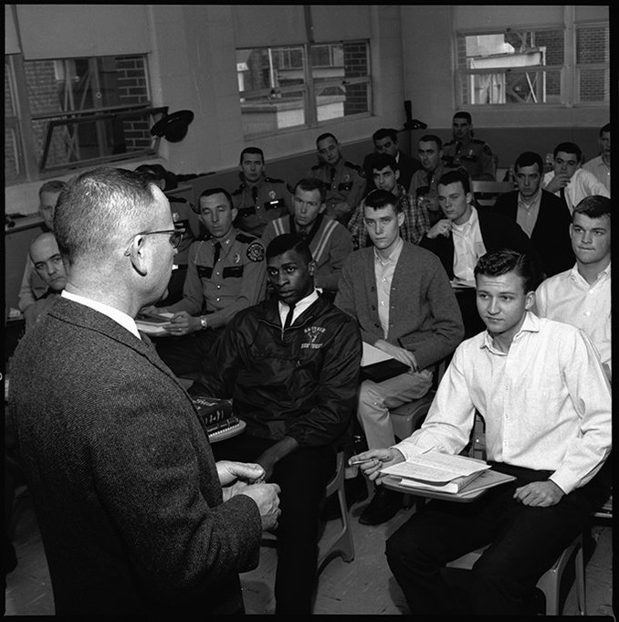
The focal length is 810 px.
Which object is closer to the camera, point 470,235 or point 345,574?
point 345,574

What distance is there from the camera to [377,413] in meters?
3.73

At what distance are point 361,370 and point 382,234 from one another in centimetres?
83

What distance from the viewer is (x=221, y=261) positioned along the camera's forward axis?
4930 mm

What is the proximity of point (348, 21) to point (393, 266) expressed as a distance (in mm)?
7496

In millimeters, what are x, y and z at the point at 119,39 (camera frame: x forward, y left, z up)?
(7594, 1781, 2537)

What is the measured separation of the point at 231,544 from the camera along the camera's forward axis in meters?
1.62

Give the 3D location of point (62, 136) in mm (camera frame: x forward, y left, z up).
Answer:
(7195, 2189, 1546)

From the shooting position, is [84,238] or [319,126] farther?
[319,126]

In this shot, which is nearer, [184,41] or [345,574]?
[345,574]

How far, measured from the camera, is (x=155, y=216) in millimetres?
1613

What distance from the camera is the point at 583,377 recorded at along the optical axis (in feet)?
8.93

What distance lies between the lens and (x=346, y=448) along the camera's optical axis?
375cm

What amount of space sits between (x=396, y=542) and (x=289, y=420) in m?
0.86

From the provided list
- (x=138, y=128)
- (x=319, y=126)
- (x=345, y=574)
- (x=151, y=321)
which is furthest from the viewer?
(x=319, y=126)

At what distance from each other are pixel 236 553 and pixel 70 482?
36 cm

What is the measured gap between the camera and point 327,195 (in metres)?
8.09

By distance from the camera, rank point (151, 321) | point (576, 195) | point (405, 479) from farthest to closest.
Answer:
point (576, 195), point (151, 321), point (405, 479)

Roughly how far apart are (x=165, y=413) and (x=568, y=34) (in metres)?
10.2

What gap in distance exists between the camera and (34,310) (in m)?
4.28

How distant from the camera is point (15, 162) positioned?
22.3 feet

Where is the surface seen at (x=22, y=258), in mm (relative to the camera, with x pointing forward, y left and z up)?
(6523, 2307, 418)

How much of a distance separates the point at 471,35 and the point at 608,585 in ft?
31.2
